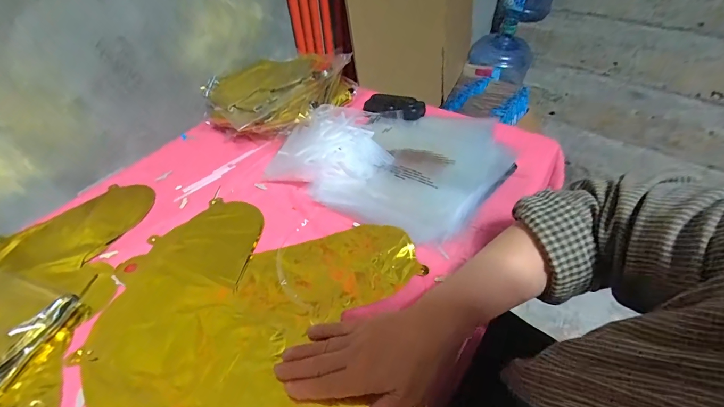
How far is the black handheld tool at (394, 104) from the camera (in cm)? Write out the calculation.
Opposite edges: (366, 100), (425, 114)
Real size across the line of sight ≈ 10.6 cm
Size in the image = √((425 − 366)² + (114 − 100)²) = 61 px
Focal length ≈ 350 px
Depth = focal length × real size ÷ size in the image = 350 × 10.6 ÷ 61 = 60.8 cm
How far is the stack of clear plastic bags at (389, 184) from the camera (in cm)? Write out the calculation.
Opposite edges: (269, 163), (501, 182)
Real size across the line of sight ≈ 35.3 cm
Size in the image = √((501 − 269)² + (182 − 163)²) = 233 px
Depth = focal length × real size ÷ size in the image = 350 × 35.3 ÷ 233 = 53.0 cm
